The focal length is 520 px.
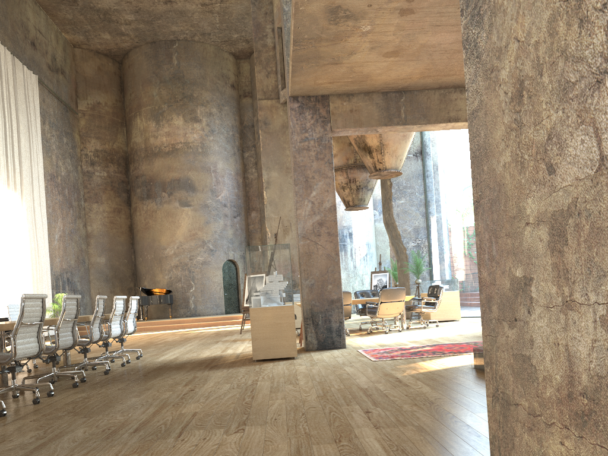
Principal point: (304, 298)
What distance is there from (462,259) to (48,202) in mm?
22737

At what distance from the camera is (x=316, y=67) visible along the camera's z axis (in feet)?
22.8

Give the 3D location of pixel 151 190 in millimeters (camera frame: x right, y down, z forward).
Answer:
(-6226, -4426, 21330)

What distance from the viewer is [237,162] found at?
22.5 meters

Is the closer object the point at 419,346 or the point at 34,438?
the point at 34,438

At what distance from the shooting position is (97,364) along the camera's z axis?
22.1 feet

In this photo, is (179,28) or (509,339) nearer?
(509,339)

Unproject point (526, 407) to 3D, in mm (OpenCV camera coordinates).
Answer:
(468, 230, 1099)

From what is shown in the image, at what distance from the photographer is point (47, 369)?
7.80 meters

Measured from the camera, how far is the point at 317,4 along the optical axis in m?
5.44

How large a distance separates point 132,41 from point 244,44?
14.8 feet

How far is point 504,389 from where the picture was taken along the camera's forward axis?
3.94 ft

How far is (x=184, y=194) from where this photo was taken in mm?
21099

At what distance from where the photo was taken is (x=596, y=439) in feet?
2.81

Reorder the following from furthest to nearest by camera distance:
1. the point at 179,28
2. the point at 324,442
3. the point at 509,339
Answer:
the point at 179,28 → the point at 324,442 → the point at 509,339

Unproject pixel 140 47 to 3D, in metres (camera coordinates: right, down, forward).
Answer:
(-6.70, -10.26, 21.36)

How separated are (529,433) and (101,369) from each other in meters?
7.16

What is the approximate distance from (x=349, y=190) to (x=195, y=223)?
7.26 m

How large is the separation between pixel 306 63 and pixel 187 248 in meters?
15.1

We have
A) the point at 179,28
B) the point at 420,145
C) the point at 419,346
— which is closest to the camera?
the point at 419,346

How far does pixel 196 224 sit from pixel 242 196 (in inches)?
106

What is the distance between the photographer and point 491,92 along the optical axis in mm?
1164
